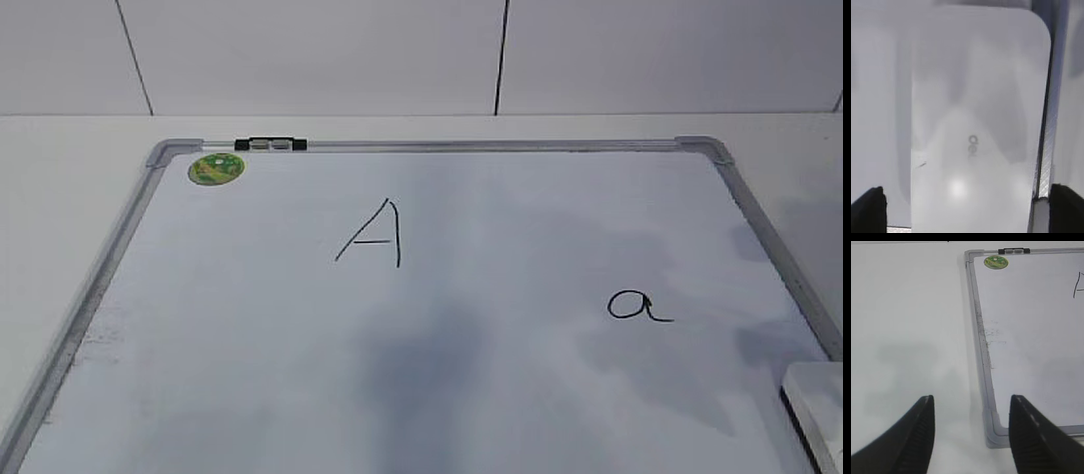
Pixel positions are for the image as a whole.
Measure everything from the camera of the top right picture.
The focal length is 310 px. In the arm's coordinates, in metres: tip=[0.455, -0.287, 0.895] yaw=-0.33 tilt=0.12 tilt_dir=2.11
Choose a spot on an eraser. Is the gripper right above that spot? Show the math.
Eraser: at (976, 133)
Spot straight below the gripper: (972, 161)
Error right in the image ≈ 0.002 m
Error up in the image ≈ 0.015 m
Image right, in the arm's axes = (cos(yaw), sin(yaw)) = (cos(-0.33), sin(-0.33)) = (0.946, -0.324)
Image up, in the arm's axes = (-sin(yaw), cos(yaw)) = (0.324, 0.946)
Move = error right × image right + error up × image up = 0.002 × (0.946, -0.324) + 0.015 × (0.324, 0.946) = (0.007, 0.014) m
New position = tip + move = (0.455, -0.287) + (0.007, 0.014) = (0.462, -0.273) m
Length of the move = √(0.007² + 0.014²) = 0.016 m
Lined up (within 0.02 m)? 0.016 < 0.02, so yes
